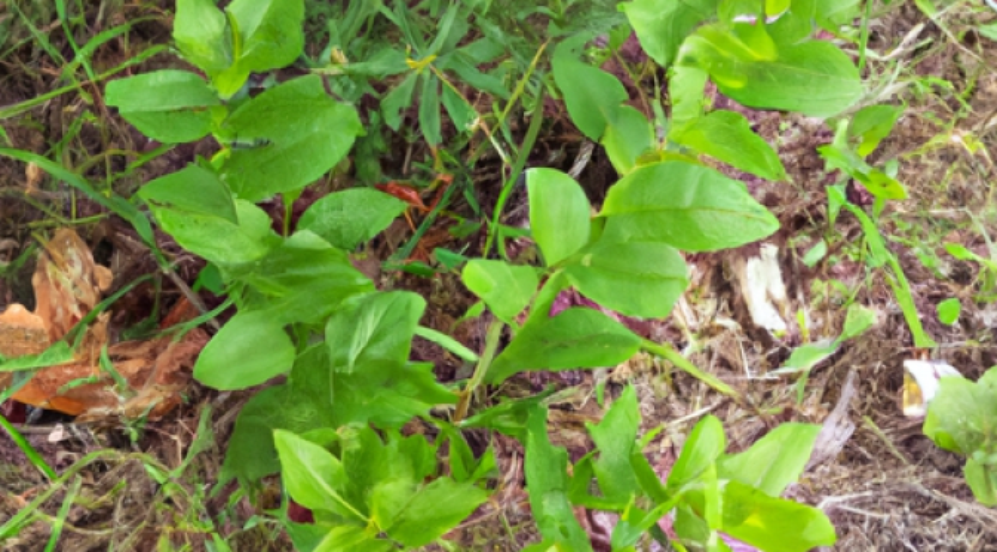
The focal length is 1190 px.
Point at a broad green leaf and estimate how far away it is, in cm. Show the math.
Position in the image: (776, 71)
Edges: (680, 51), (862, 92)
Apparent size = √((862 − 680)² + (92 − 51)²) = 187 px
Real size ≈ 7.4 cm
Distance = focal length × real size ÷ apparent size = 1190 × 7.4 ÷ 187 = 47.1 cm
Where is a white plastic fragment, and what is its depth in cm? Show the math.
Position in the image: (764, 288)
Edges: (761, 245), (772, 333)
Apparent size = √((772 − 761)² + (333 − 245)²) = 89 px
Real size ≈ 4.3 cm
Distance = focal length × real size ÷ apparent size = 1190 × 4.3 ÷ 89 = 57.5 cm
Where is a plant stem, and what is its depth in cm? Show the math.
Position in the image: (479, 368)
Edges: (456, 423), (500, 321)
Apparent size = √((500 − 456)² + (423 − 321)²) = 111 px
Real size ≈ 4.5 cm
Distance = focal length × real size ÷ apparent size = 1190 × 4.5 ÷ 111 = 48.2 cm
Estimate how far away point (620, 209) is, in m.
0.45
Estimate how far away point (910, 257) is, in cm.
60.3
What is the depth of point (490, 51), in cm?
51.8
